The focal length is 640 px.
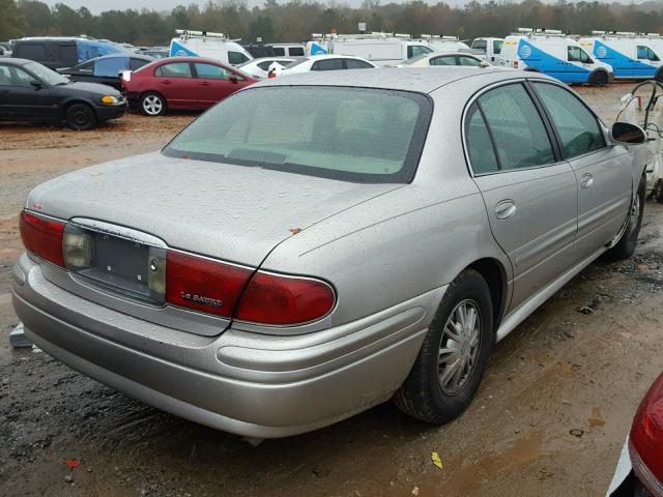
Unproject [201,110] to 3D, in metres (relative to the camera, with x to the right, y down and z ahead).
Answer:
(-3.34, -3.55, 16.50)

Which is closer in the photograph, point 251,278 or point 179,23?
point 251,278

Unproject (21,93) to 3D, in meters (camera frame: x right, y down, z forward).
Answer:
(-6.22, -3.10, 12.86)

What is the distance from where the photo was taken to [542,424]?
2.98 metres

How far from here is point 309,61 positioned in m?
16.9

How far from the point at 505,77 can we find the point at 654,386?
7.14 ft

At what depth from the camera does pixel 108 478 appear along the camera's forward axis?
8.40 ft

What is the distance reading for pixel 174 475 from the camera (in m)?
2.58

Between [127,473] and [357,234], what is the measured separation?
1.36 m

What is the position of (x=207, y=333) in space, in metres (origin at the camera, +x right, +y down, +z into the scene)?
(-0.42, 0.29, 2.18)

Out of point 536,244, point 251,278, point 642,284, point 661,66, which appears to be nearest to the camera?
point 251,278

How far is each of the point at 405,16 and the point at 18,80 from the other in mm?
65919

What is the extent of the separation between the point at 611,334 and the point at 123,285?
2.95 meters

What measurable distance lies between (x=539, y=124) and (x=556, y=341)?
1.28 m

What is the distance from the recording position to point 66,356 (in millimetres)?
2578

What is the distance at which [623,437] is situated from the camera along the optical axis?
9.49ft

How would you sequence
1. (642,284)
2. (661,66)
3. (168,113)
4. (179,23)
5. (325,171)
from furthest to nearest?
1. (179,23)
2. (661,66)
3. (168,113)
4. (642,284)
5. (325,171)

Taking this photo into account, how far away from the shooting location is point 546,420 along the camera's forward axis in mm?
3008

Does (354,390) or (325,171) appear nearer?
(354,390)

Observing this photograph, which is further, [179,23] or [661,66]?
[179,23]

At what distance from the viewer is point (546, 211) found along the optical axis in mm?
3359

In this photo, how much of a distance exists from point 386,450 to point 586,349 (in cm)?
160

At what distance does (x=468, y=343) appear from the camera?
293 cm
